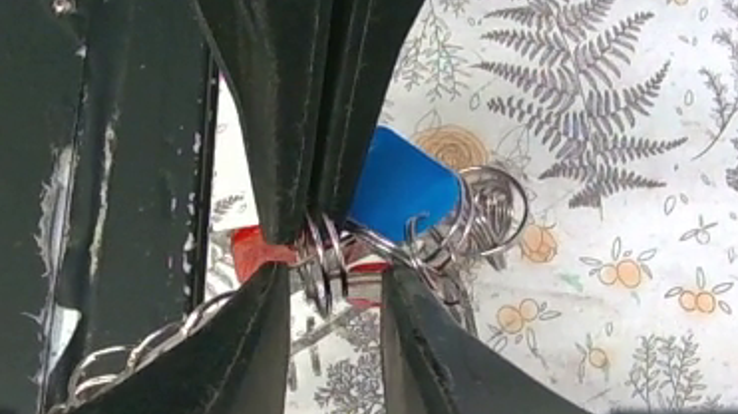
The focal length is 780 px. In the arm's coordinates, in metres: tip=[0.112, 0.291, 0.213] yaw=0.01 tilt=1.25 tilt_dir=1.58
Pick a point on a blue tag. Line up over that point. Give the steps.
Blue tag: at (402, 188)
Spot straight below the gripper: (335, 400)
Gap right in the picture ~ 0.013 m
Gap up in the picture ~ 0.018 m
Picture right, in the arm's axes = (cos(yaw), sin(yaw)) = (cos(0.01), sin(0.01)) = (1.000, 0.010)
Picture up, in the arm's axes = (-sin(yaw), cos(yaw)) = (-0.010, 1.000)
Move = gap right * picture right + gap up * picture up = 0.013 * (1.000, 0.010) + 0.018 * (-0.010, 1.000) = (0.013, 0.018) m
Goal = tip + move = (0.112, 0.291) + (0.013, 0.018) = (0.125, 0.309) m
Length of the move = sqrt(0.013**2 + 0.018**2) = 0.022 m
Lined up already (within 0.02 m)? 0.022 >= 0.02, so no
